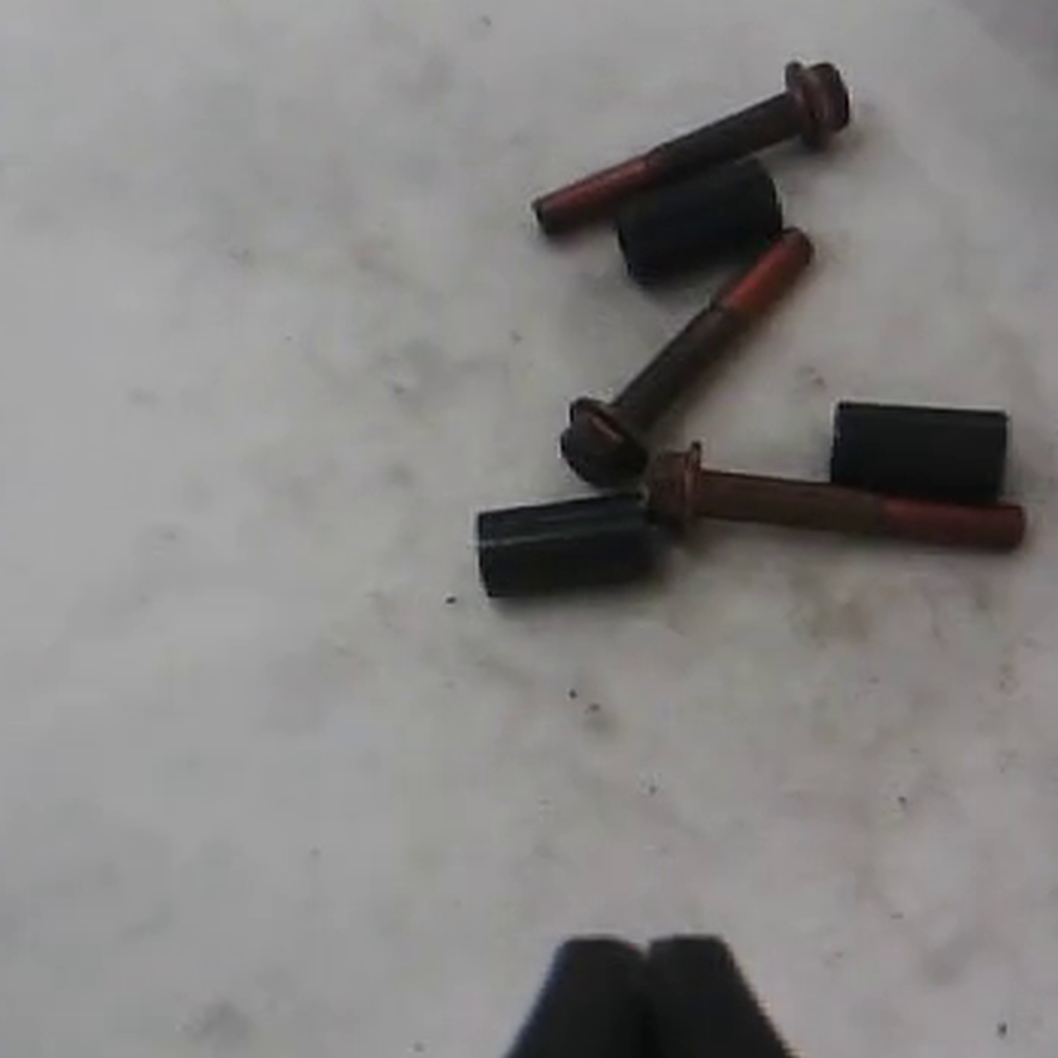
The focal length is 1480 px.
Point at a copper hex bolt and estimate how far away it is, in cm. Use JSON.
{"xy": [686, 489], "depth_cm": 29.4}
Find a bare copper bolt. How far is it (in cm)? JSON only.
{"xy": [813, 107], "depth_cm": 33.5}
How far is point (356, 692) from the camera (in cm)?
29.8
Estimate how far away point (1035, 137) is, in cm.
34.2
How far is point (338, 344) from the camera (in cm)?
33.4
